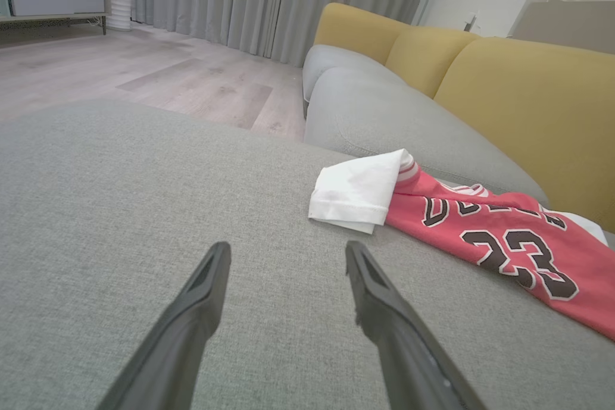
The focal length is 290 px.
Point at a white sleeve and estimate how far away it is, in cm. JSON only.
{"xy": [355, 190], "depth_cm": 25.3}
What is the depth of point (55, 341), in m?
0.141
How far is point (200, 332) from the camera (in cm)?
7.5
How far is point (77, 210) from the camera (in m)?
0.207
